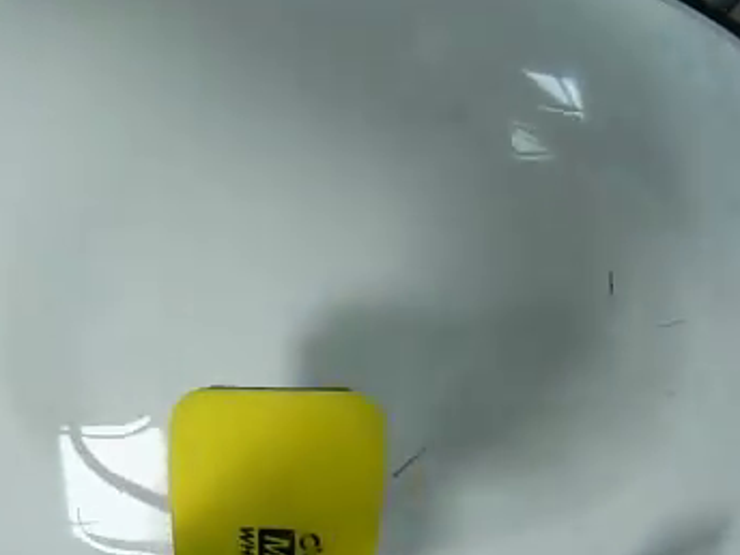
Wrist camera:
Prompt: Along the viewing direction, how far away is the spot at pixel [285, 257]? No need to be exact.
Response: 18 cm

Prompt: What distance is there between the spot at pixel [211, 321] and the spot at pixel [476, 396]? No need to be exact.
Response: 11 cm

Prompt: Range to the spot at pixel [183, 39]? No need to be exact.
Response: 19 cm

Prompt: Give the depth of the spot at pixel [211, 321] relative to the camera. No need to be exact.
Response: 17 cm

Prompt: Can you measure the spot at pixel [183, 39] to the spot at pixel [478, 388]? No need to be exact.
Response: 21 cm

Prompt: Distance of the spot at pixel [476, 396] from the lens? No need to be exact.
Response: 18 cm

